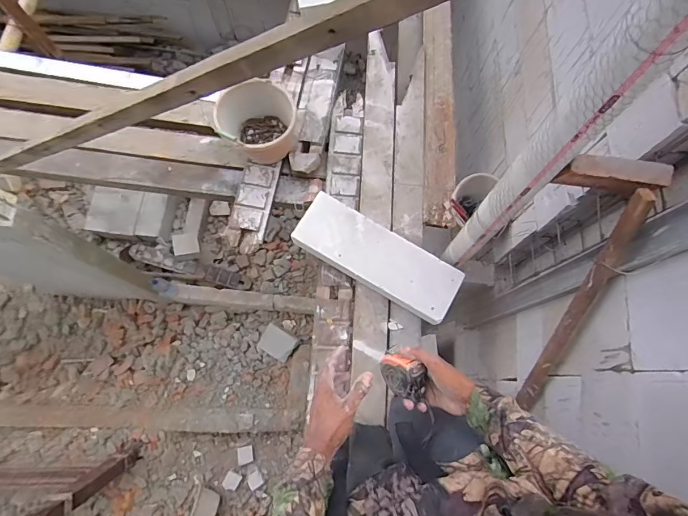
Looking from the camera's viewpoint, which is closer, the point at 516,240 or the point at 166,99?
the point at 166,99

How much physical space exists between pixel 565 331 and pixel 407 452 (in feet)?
2.080

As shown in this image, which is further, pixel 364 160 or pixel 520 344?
pixel 364 160

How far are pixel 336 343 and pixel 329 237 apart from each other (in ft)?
1.259

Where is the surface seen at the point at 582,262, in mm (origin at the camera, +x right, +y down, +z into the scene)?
(650, 13, 1052)

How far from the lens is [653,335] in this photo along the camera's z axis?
781mm

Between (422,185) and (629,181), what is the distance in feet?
2.937

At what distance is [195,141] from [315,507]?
1.540 m

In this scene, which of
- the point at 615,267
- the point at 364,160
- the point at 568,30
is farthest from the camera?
the point at 364,160

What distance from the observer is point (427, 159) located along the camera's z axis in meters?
1.655

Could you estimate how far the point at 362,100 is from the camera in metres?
1.717

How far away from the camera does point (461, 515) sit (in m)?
0.391

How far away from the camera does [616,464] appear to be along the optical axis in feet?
2.764

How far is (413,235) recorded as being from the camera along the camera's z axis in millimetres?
1586

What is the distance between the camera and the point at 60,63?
1.896 metres

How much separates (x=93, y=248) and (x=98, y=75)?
102.3 centimetres

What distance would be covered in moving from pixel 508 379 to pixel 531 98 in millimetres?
1071

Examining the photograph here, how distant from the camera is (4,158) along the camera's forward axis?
1199 mm

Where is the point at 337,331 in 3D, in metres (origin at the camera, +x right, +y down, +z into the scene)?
(-0.018, 0.268, 1.491)

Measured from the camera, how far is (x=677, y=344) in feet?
2.354

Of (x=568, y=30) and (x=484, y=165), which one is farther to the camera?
(x=484, y=165)

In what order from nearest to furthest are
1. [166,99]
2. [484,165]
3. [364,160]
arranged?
[166,99] → [364,160] → [484,165]

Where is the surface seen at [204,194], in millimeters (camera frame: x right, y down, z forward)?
(-564, -263, 1723)
